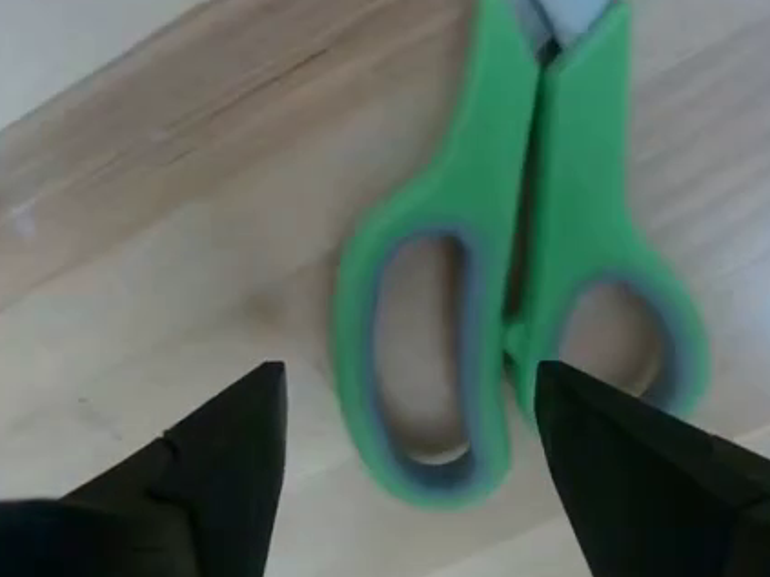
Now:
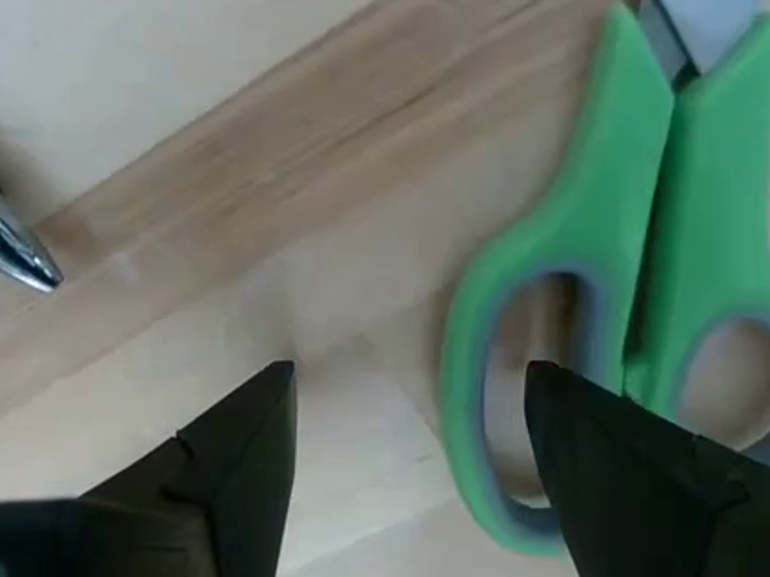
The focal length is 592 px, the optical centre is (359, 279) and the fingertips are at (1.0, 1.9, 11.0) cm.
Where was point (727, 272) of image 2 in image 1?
[593, 238]
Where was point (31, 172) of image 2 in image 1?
out of view
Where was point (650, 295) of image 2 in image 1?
[527, 262]
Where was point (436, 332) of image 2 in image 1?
[327, 293]
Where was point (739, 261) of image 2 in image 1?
[604, 228]
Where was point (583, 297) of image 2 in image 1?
[465, 262]
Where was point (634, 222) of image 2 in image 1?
[507, 190]
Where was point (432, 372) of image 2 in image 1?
[325, 332]
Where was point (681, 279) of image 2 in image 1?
[550, 242]
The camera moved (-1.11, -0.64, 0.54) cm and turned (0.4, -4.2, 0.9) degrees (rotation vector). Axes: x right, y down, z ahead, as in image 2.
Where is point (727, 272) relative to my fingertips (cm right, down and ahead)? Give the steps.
Match in image 1: (593, 238)
Lens distortion: small
Corrected for the turn = (593, 238) rotated by (-0.4, 4.2, -0.9) degrees = (644, 237)
Parallax in x = 644 - 727 = -83 px
Pixels from centre = 644 - 359 = 285 px
Depth = (focal length * move right - pixels from centre * move ahead) / parallax = (592 * (-1.11) - 285 * 0.54) / (-83) = (-657.12 - 153.9) / (-83) = -811.02 / (-83) = 9.8 cm
Right of the camera = (x - centre x) * depth / focal length = (727 - 359) * 9.8 / 592 = 6.1 cm
Down from the camera = (y - centre y) * depth / focal length = (272 - 279) * 9.8 / 592 = -0.1 cm
From the fingertips = (right, down, depth) - fingertips = (6.1, -0.1, 9.8) - (1.0, 1.9, 11.0) = (5.1, -2.0, -1.2) cm
Between the fingers? no
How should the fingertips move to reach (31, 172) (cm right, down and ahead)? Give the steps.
Match in image 1: out of view, so can't triangulate
Depth by eye: about 9.3 cm
Right of the camera = (x - centre x) * depth / focal length = (31 - 359) * 9.3 / 592 = -5.2 cm
Down from the camera = (y - centre y) * depth / focal length = (172 - 279) * 9.3 / 592 = -1.7 cm
From the fingertips = (right, down, depth) - fingertips = (-5.2, -1.7, 9.3) - (1.0, 1.9, 11.0) = (-6.2, -3.6, -1.7) cm
Between the fingers? no
